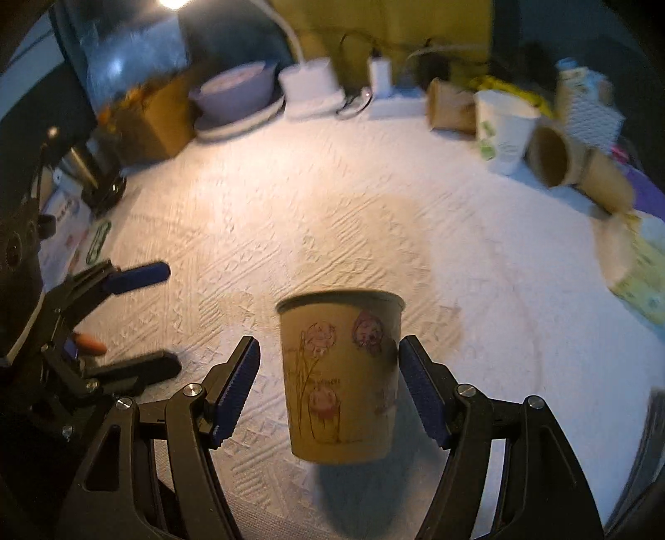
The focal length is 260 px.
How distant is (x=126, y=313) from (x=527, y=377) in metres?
0.375

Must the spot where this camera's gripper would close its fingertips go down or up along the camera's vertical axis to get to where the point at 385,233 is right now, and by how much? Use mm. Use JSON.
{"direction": "up", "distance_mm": 69}

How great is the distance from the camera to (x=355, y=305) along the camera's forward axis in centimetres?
10.7

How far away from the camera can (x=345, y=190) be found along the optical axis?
9.70 inches

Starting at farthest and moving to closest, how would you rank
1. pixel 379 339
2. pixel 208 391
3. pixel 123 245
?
pixel 123 245, pixel 379 339, pixel 208 391

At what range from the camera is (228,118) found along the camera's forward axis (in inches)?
13.64

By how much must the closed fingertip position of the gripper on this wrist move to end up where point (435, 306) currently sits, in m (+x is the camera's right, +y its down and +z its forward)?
(0.075, -0.012, 0.041)

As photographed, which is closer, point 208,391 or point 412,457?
point 208,391

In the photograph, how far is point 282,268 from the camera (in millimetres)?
211

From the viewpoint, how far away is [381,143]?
0.281 metres

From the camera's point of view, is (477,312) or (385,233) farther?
(385,233)

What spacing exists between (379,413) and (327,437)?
0.083 feet

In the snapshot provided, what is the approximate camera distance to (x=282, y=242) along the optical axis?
0.224 meters

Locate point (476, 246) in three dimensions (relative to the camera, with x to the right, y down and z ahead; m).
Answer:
(0.123, -0.021, 0.188)

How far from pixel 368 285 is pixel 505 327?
0.109 metres

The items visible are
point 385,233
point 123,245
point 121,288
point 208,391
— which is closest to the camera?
point 208,391

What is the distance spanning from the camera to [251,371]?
0.331 ft

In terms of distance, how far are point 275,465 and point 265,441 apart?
1.8 centimetres

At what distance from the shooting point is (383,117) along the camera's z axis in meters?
0.318

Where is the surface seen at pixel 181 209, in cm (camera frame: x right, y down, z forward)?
(-18.8, -8.0, 28.1)

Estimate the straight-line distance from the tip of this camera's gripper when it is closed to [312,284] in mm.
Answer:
75

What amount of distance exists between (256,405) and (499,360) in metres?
0.172

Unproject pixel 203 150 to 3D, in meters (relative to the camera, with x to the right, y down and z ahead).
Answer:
(-0.207, -0.201, 0.353)

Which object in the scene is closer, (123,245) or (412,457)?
(412,457)

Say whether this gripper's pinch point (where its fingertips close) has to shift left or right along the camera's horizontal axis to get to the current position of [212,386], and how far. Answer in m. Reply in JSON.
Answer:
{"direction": "left", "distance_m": 0.041}

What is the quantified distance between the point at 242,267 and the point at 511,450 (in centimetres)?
22.3

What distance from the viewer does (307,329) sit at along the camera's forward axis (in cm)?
10.6
